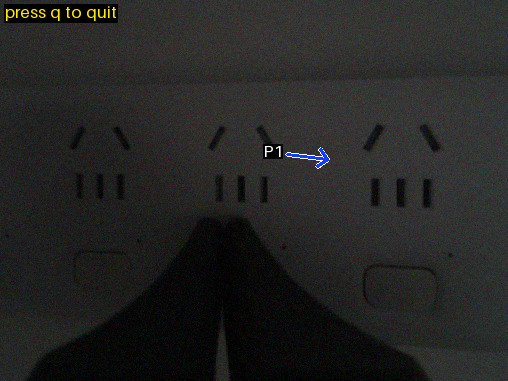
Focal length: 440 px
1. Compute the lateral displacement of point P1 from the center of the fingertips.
Right by 1.0 inches
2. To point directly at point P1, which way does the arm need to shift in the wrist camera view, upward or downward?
Up
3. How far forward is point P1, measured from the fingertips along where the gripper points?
Approximately 0.2 inches
